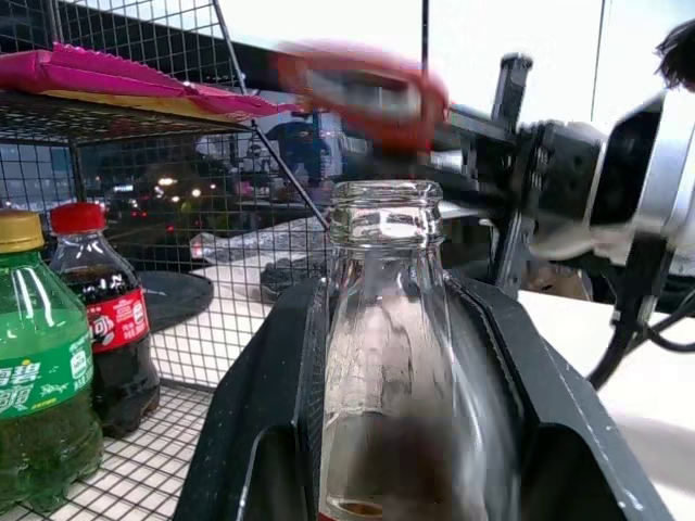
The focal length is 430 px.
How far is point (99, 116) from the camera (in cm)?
21.8
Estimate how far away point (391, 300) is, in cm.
8.7
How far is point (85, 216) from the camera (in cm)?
26.8
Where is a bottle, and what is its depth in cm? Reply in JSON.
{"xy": [85, 261], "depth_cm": 27.6}
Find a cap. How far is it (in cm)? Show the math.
Location: (20, 227)
Edge pixels: (22, 211), (22, 251)
Span in pixels = 251 − 211 = 40 px
True span ≈ 2.1 cm
Depth = focal length × true span / span in pixels = 430 × 2.1 / 40 = 22.6 cm
